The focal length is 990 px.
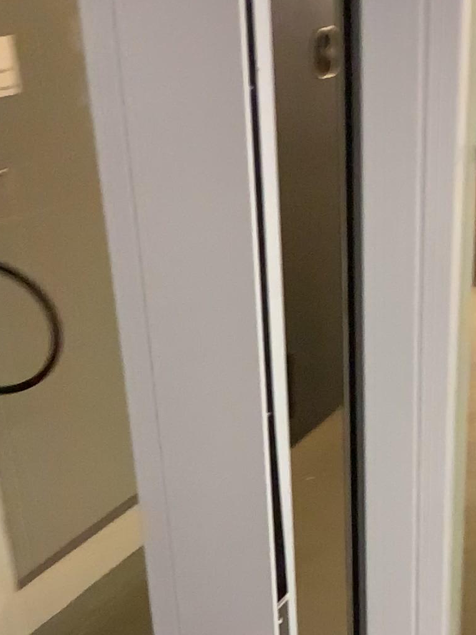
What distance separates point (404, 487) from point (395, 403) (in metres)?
0.06

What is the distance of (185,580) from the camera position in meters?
0.59

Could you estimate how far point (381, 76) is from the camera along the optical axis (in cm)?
57

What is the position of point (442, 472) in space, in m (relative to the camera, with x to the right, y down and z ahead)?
(0.13, 0.10, 0.64)

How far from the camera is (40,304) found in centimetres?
268

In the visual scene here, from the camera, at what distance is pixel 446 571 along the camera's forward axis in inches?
26.1

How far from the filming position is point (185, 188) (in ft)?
1.64

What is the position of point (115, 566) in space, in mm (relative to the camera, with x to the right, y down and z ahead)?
(-381, 770, 3052)

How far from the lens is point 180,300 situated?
0.52 meters

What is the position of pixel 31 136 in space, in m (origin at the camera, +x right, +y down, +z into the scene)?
(-0.52, -0.45, 2.60)

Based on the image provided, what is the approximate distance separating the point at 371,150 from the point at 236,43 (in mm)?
157

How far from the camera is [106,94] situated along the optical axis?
1.63 ft

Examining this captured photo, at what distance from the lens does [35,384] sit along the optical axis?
2.72 m

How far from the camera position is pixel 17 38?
2532mm
